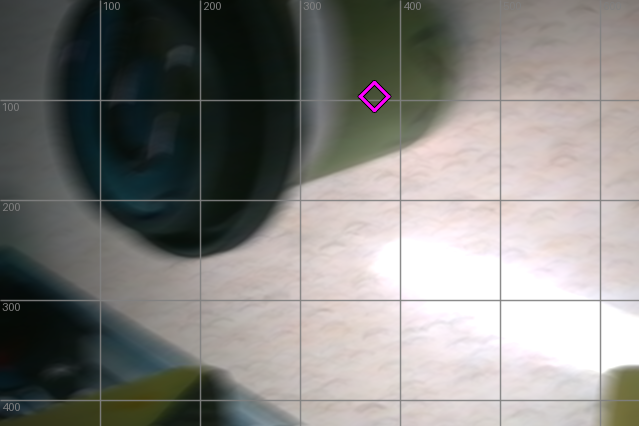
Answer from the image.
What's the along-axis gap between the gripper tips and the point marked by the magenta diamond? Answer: 117mm
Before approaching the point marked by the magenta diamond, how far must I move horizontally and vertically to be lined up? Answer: left 10mm / up 2mm
